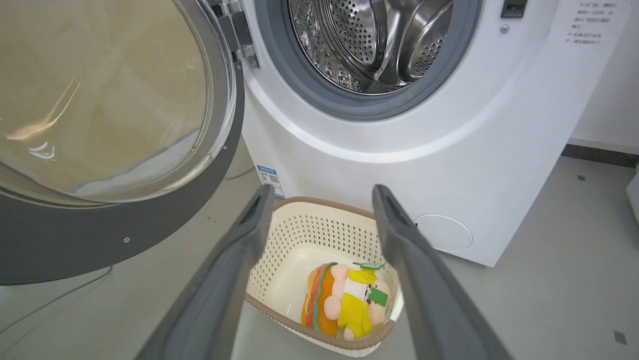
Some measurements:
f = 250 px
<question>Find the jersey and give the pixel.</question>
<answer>I can't tell, because I don't see any jersey.</answer>
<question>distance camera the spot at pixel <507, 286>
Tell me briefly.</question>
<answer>About 48.5 cm from the camera.</answer>
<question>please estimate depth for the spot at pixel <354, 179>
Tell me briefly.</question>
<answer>Depth: 52.4 cm.</answer>
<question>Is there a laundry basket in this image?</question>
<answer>Yes</answer>
